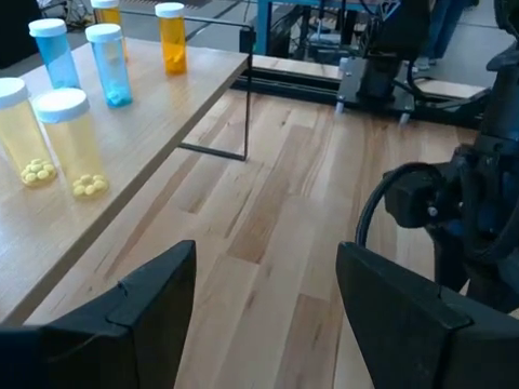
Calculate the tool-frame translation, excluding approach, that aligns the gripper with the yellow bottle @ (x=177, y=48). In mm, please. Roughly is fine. 73 mm left; 76 mm up.
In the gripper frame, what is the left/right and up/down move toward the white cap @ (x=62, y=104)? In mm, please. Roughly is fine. 102 mm left; 39 mm up.
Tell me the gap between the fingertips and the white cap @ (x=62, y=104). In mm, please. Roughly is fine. Roughly 140 mm.
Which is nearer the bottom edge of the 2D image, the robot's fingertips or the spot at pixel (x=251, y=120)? The robot's fingertips.
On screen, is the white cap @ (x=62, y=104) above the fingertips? Yes.
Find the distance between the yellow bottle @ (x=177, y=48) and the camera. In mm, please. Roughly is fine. Roughly 342 mm.
